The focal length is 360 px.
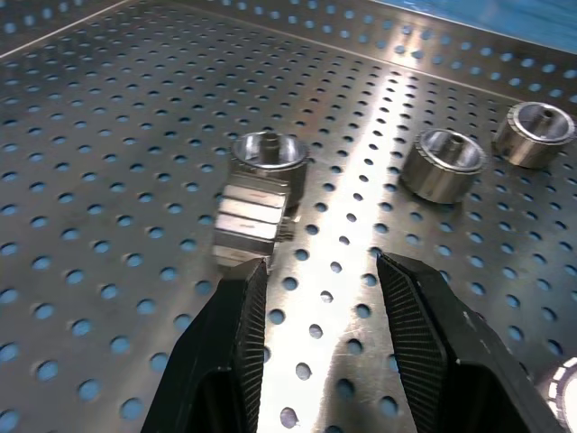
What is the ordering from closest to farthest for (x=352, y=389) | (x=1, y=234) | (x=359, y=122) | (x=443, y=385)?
(x=443, y=385) → (x=352, y=389) → (x=1, y=234) → (x=359, y=122)

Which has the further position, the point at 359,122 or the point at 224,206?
the point at 359,122

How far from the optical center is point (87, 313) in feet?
0.498

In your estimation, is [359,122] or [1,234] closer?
[1,234]

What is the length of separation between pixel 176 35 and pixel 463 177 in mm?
279

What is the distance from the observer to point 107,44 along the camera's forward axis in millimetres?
295

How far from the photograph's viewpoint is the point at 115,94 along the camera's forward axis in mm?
254

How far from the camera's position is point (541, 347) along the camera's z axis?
0.161 m

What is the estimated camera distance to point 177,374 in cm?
6.3

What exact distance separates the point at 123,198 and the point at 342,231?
0.122m

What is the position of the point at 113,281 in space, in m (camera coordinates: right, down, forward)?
(-0.081, 0.029, 0.162)

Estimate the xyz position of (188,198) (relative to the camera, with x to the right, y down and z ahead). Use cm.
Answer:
(-5.5, -1.1, 19.9)

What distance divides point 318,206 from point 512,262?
0.367ft

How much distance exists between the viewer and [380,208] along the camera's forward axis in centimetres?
20.8

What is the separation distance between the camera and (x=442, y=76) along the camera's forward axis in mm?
318

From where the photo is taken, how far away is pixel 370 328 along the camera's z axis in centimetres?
15.7

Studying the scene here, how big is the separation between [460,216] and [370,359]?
0.112m

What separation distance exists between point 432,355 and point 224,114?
0.745ft

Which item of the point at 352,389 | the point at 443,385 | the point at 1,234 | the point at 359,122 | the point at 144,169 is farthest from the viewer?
the point at 359,122

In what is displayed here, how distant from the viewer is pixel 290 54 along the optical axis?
1.049 feet

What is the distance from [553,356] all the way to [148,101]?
0.283 metres

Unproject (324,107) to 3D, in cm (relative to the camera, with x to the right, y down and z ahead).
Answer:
(2.8, -8.6, 27.3)

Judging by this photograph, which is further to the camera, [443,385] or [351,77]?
[351,77]
